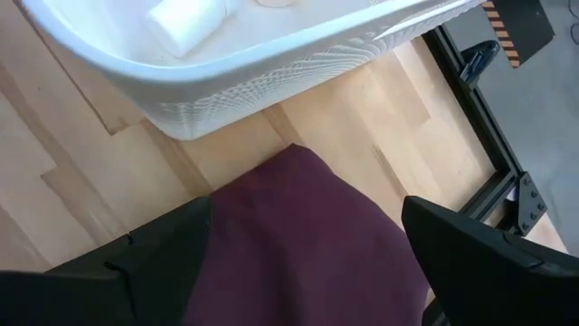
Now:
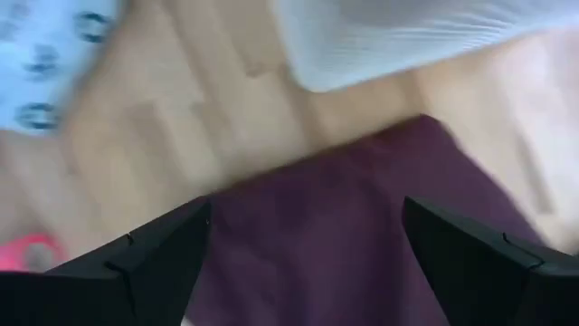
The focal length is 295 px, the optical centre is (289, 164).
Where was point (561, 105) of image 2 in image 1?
[398, 118]
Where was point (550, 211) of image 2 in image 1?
hidden
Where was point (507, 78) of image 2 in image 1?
[354, 102]
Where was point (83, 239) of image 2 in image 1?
out of view
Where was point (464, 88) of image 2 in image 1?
[323, 115]
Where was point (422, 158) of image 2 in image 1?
[297, 184]
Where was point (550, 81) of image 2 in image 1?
[386, 101]
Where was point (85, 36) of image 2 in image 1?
out of view
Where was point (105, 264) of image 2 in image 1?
on the gripper
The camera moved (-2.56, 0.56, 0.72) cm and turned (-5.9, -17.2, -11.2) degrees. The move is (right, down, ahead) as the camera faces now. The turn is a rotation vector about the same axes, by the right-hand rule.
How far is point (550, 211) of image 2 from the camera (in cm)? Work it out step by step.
In image 1: hidden, so can't triangulate
Depth by eye ≈ 28.4 cm
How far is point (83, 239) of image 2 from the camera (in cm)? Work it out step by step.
In image 1: out of view, so can't triangulate
Depth by eye ≈ 26.2 cm
